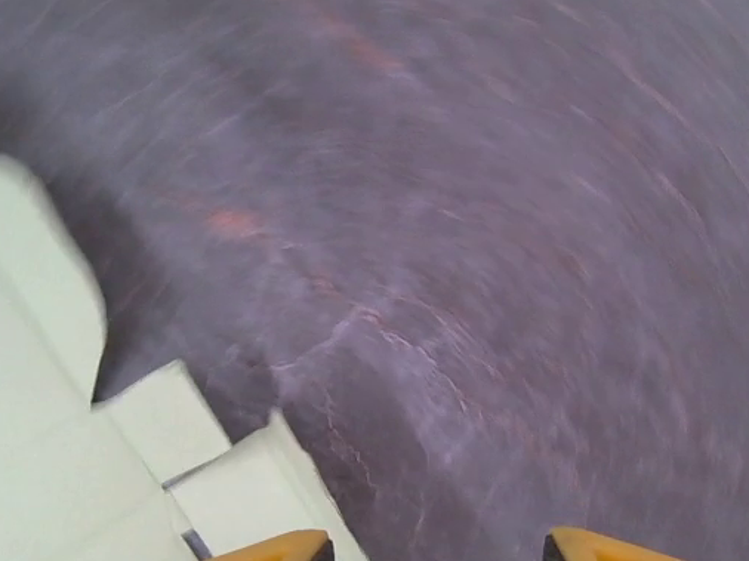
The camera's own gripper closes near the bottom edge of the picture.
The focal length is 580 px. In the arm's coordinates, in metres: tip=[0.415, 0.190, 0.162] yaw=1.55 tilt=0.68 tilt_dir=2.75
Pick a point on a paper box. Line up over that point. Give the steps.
Paper box: at (46, 490)
Spot straight below the gripper: (337, 486)
Offset right in the image ≈ -0.103 m
Offset up in the image ≈ 0.000 m
Image right, in the arm's axes = (cos(yaw), sin(yaw)) = (cos(1.55), sin(1.55)) = (0.021, 1.000)
Image up, in the arm's axes = (-sin(yaw), cos(yaw)) = (-1.000, 0.021)
Move = offset right × image right + offset up × image up = -0.103 × (0.021, 1.000) + 0.000 × (-1.000, 0.021) = (-0.002, -0.103) m
New position = tip + move = (0.415, 0.190) + (-0.002, -0.103) = (0.413, 0.087) m
Length of the move = √((-0.002)² + (-0.103)²) = 0.103 m
Already lined up (within 0.02 m)? 0.103 ≥ 0.02, so no
